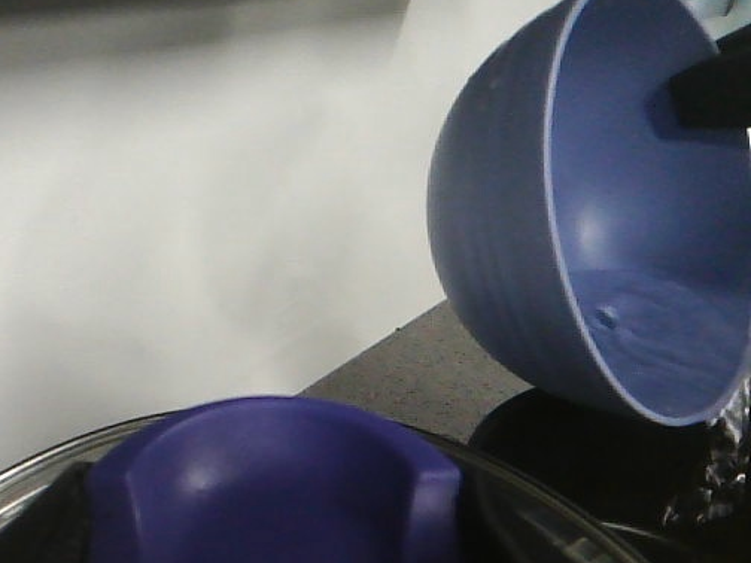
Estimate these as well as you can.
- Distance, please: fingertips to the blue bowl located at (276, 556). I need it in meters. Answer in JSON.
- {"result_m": 0.019}
